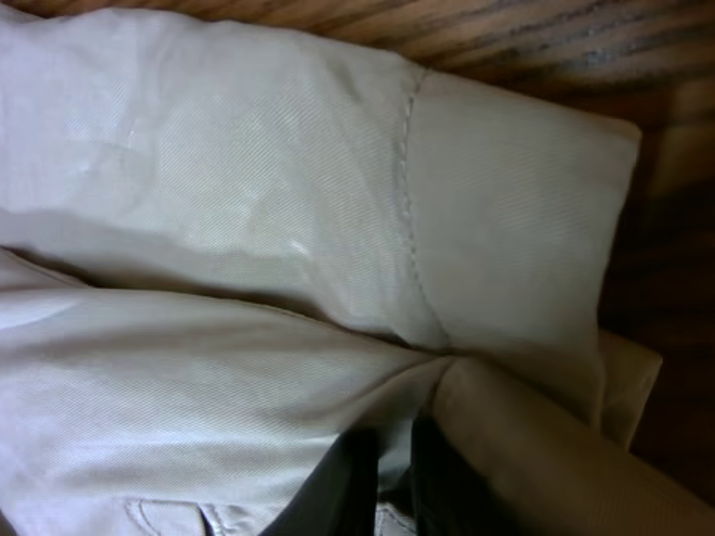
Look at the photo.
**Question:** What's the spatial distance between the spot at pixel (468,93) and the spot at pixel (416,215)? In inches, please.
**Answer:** 0.9 inches

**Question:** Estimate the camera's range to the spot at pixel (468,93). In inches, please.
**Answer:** 3.0 inches

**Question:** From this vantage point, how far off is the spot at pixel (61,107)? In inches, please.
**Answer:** 4.9 inches

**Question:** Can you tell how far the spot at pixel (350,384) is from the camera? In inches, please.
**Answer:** 3.7 inches

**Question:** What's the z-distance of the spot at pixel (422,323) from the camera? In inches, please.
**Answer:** 3.5 inches

